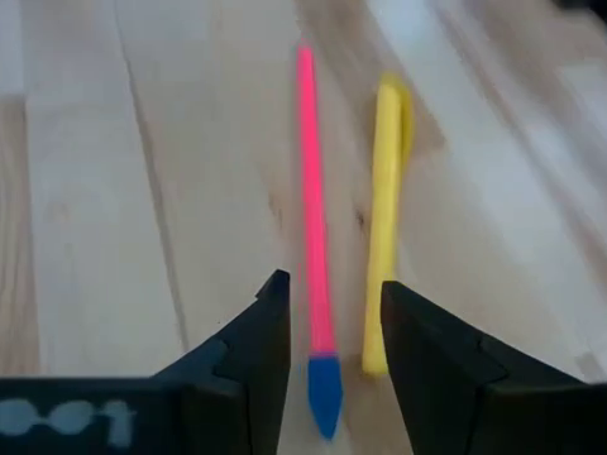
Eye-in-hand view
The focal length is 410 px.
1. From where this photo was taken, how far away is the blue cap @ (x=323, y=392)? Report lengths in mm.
Approximately 130 millimeters.
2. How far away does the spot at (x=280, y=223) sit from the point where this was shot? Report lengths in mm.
It's about 163 millimeters away.
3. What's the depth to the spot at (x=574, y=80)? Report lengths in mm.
The camera is 226 millimeters from the spot at (x=574, y=80).
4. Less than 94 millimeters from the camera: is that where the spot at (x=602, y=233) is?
no
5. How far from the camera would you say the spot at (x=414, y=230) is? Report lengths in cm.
About 16.8 centimeters from the camera.
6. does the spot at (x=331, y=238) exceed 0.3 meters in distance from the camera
no
